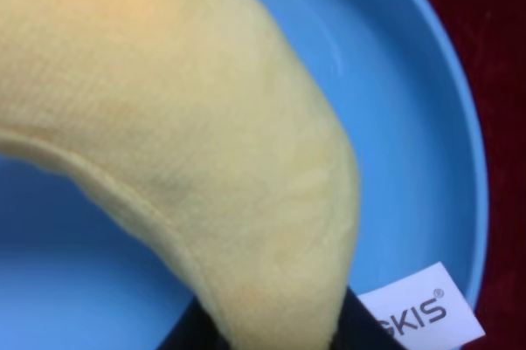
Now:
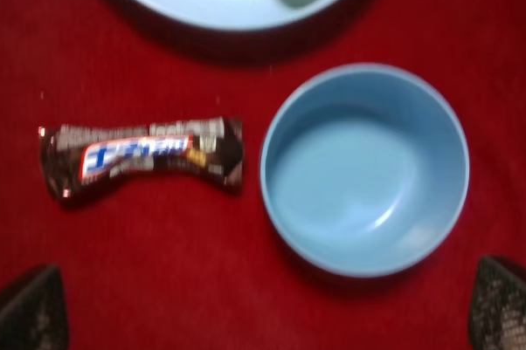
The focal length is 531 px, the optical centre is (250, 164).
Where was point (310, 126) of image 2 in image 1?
out of view
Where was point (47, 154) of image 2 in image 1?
out of view
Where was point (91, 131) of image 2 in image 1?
out of view
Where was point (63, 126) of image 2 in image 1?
out of view
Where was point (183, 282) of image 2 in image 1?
out of view
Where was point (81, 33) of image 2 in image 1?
out of view
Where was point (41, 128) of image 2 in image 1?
out of view
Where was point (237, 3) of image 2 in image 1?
out of view
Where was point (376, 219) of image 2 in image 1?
out of view
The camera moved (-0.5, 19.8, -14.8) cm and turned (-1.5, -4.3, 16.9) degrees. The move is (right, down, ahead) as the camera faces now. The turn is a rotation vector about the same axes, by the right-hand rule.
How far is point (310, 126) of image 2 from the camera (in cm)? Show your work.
Match in image 1: out of view, so can't triangulate
Depth ≈ 32.7 cm
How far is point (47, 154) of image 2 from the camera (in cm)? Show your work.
Match in image 1: out of view, so can't triangulate
Depth ≈ 30.8 cm
